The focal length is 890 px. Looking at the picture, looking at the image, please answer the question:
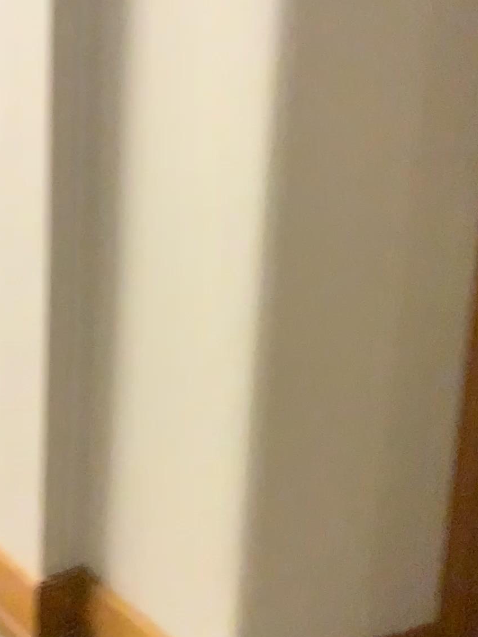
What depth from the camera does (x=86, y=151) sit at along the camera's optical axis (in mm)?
2181

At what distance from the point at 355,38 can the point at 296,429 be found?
0.84m

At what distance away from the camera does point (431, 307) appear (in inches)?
81.6

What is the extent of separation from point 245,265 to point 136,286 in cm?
35

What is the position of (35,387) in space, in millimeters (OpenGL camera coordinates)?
(-503, -170, -2246)

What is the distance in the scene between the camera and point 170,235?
1.94m

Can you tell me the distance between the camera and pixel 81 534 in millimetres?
2383

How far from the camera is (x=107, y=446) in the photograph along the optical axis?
2.22 metres

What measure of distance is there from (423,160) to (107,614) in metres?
1.34

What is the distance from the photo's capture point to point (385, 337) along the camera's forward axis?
2.02 meters

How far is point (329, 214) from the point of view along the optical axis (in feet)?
6.13

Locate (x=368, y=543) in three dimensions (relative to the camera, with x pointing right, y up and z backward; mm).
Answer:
(310, -538, -2144)

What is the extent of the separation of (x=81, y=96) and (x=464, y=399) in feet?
3.85

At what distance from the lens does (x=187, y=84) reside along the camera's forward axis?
1849mm

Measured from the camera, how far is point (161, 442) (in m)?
2.04

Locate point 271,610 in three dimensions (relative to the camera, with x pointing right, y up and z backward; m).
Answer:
(0.07, -0.66, -2.04)
